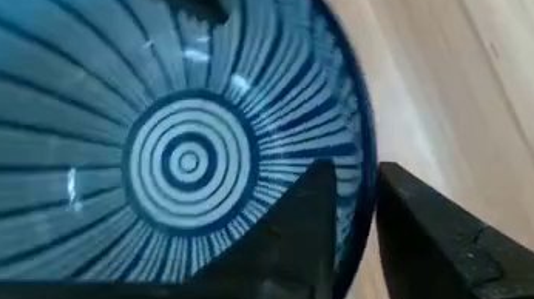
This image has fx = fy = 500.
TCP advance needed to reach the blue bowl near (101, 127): 1.5 in
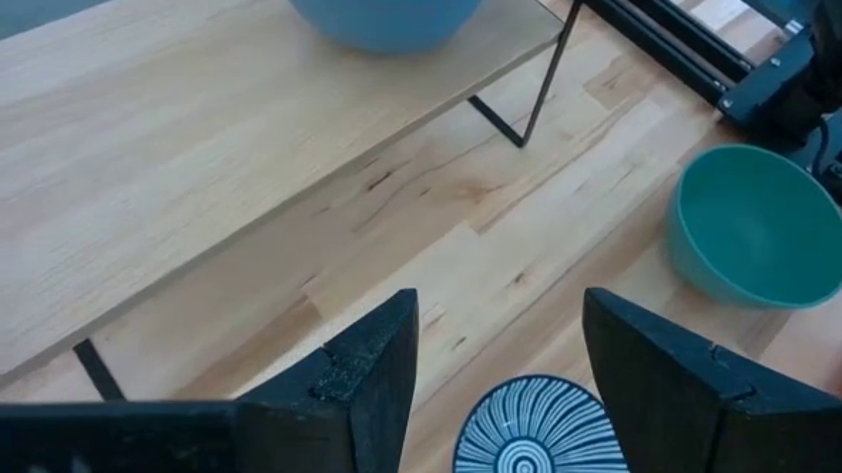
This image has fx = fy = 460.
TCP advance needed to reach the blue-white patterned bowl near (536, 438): 7.0 in
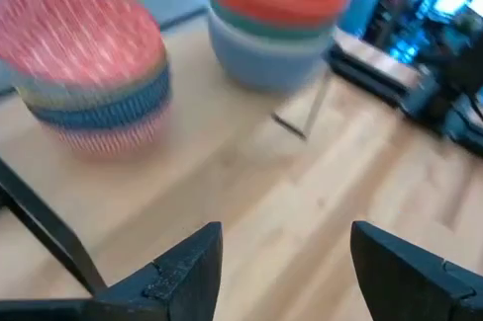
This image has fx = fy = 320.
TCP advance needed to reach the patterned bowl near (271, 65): 10.8 in
